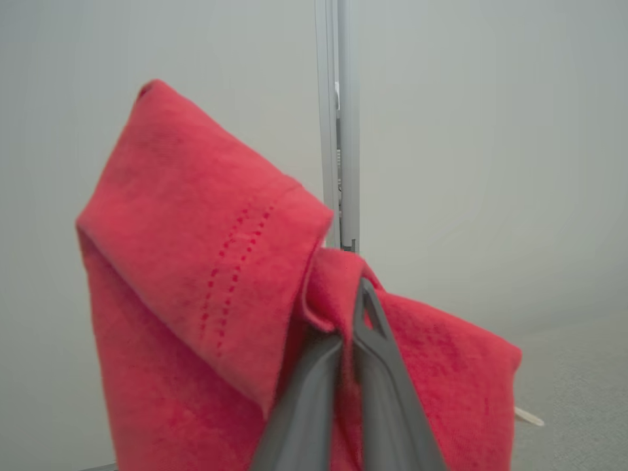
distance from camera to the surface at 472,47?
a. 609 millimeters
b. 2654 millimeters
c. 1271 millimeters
a
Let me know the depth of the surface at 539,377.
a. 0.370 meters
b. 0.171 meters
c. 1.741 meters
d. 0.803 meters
a
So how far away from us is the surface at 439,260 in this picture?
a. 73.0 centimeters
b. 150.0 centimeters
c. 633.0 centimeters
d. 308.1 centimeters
a
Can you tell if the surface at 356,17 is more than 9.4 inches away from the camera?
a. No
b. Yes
b
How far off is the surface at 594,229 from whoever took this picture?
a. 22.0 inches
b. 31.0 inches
b
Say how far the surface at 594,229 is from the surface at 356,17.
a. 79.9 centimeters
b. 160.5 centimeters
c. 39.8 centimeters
a
